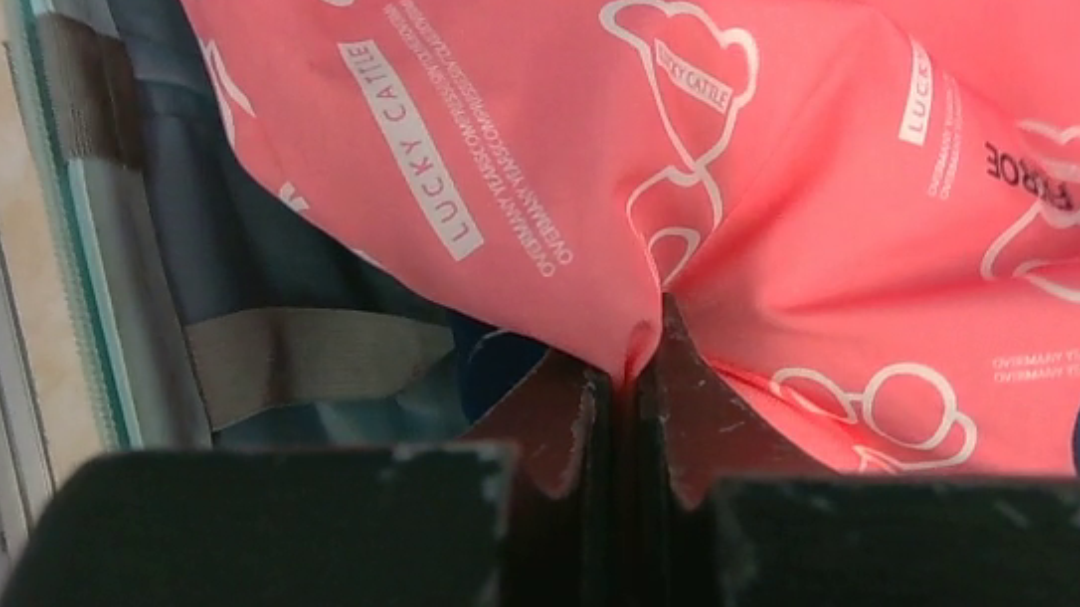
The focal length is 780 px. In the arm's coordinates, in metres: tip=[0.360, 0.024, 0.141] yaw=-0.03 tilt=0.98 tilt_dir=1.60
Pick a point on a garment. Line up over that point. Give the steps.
Garment: pixel (774, 94)
Where the gripper would land: (631, 314)
Error right in the image ≈ 0.027 m
Error up in the image ≈ 0.039 m
Image right, in the arm's axes = (cos(yaw), sin(yaw)) = (cos(-0.03), sin(-0.03)) = (1.000, -0.030)
Image up, in the arm's axes = (-sin(yaw), cos(yaw)) = (0.030, 1.000)
Move = error right * image right + error up * image up = 0.027 * (1.000, -0.030) + 0.039 * (0.030, 1.000) = (0.028, 0.038) m
Goal = tip + move = (0.360, 0.024) + (0.028, 0.038) = (0.388, 0.062) m
Length of the move = sqrt(0.028^2 + 0.038^2) = 0.047 m
Lined up already (within 0.02 m)? 0.047 >= 0.02, so no
